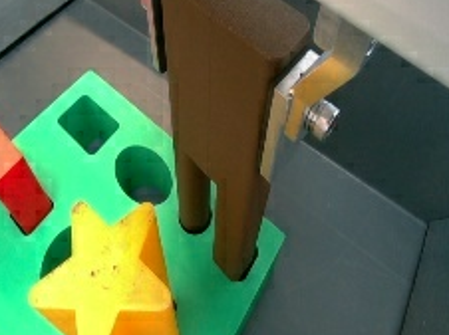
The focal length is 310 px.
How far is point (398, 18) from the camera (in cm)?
6.6
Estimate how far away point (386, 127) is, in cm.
27.6
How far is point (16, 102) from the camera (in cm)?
36.7
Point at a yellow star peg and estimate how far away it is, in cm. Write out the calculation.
Position in the image: (112, 298)
Endpoints: (48, 319), (170, 295)
Apparent size = √((170 − 48)² + (319 − 295)²) = 124 px
Physical size ≈ 4.9 cm
Depth = focal length × physical size ÷ apparent size = 310 × 4.9 ÷ 124 = 12.2 cm
